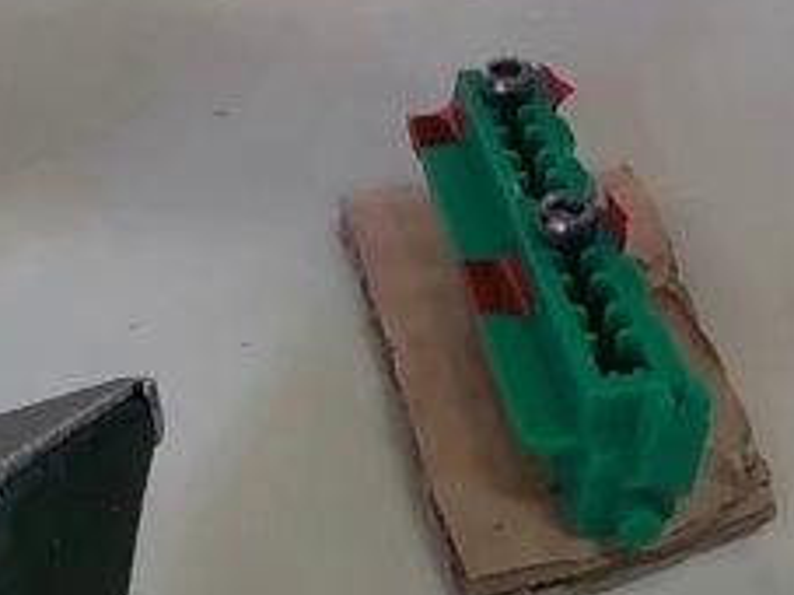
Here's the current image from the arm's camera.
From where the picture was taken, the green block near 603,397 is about 10 cm away.
